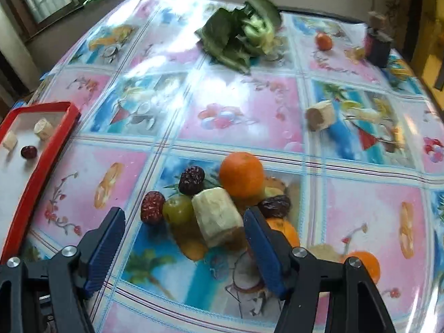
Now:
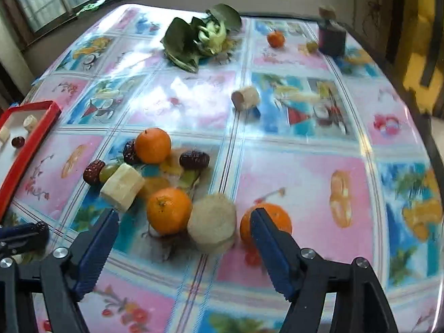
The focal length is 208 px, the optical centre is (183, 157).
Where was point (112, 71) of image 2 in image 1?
[140, 66]
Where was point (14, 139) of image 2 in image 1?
[23, 149]
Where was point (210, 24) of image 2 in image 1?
[255, 18]
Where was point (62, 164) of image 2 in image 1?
[92, 187]
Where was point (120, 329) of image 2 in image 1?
out of view
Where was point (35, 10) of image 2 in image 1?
[38, 1]
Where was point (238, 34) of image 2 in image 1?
[280, 31]
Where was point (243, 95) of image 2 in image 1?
[321, 114]
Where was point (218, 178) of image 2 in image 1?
[305, 214]
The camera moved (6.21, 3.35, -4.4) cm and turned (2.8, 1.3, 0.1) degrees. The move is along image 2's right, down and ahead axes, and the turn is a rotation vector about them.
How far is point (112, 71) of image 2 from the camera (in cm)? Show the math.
Match in image 1: (140, 66)
Lens distortion: too large to triangulate
Depth ≈ 38.2 cm
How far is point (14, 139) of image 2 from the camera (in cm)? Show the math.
Match in image 1: (23, 149)
Lens distortion: too large to triangulate
Depth ≈ 28.5 cm
